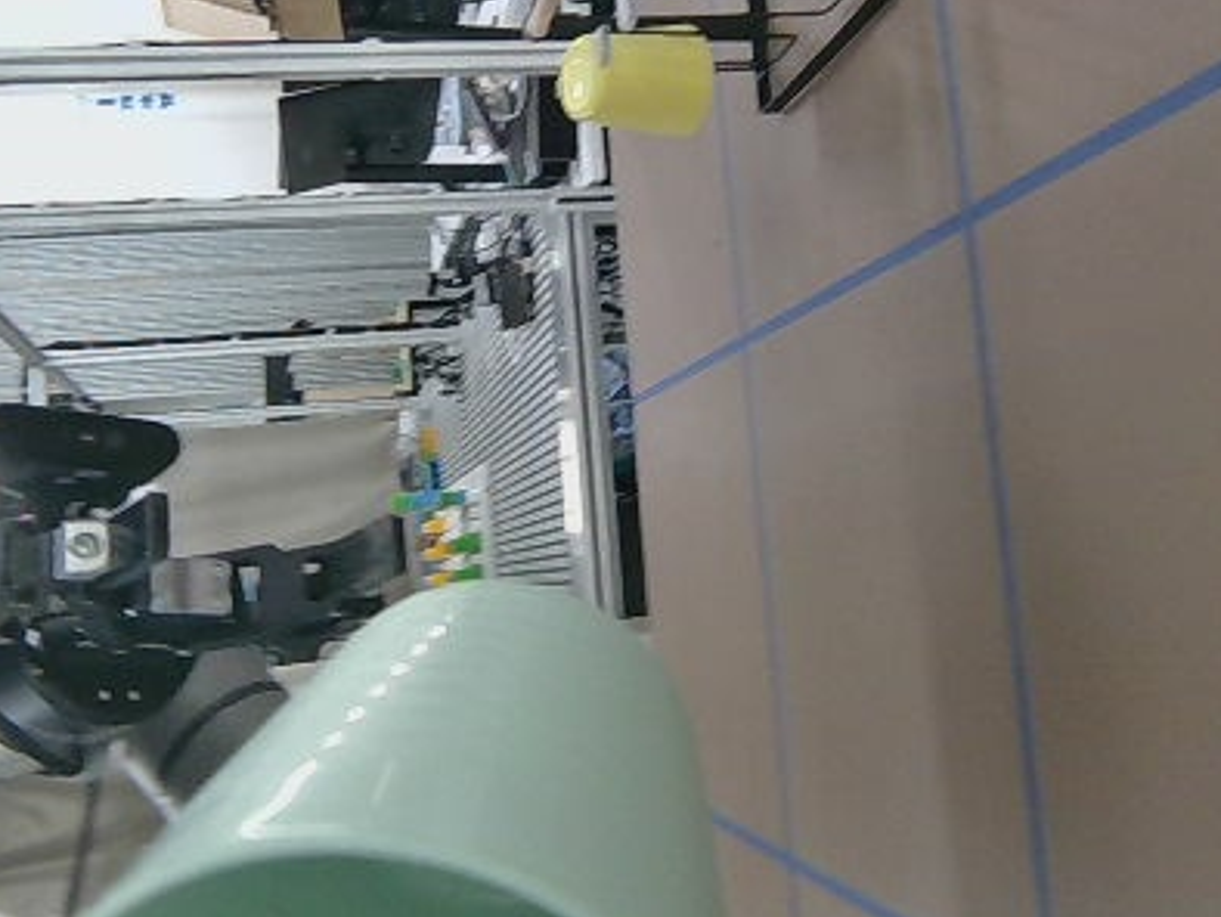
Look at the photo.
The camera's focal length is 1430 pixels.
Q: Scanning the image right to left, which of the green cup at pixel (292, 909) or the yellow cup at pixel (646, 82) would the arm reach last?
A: the green cup
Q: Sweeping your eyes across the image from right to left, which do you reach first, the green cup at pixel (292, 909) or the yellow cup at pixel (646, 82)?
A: the yellow cup
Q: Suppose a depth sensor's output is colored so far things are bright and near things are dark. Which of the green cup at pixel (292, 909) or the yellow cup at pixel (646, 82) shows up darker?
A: the green cup
